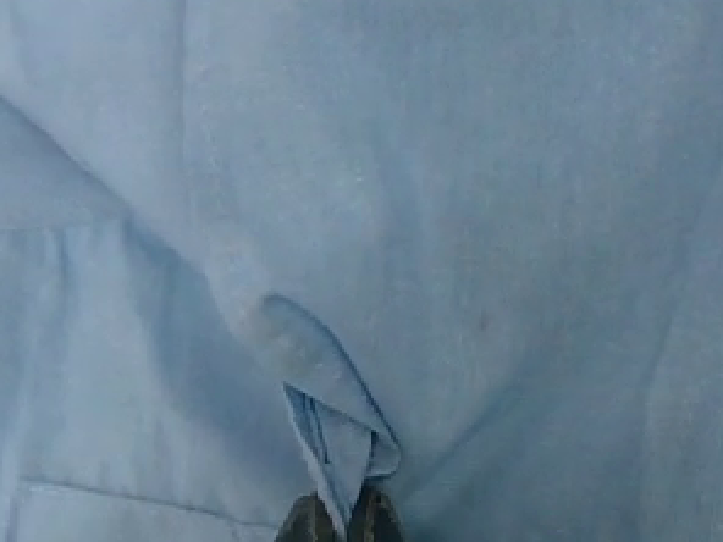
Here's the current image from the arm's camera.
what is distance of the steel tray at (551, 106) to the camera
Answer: steel tray not visible
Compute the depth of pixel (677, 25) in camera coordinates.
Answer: 14.2 cm
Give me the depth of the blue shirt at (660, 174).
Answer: 14.5 cm
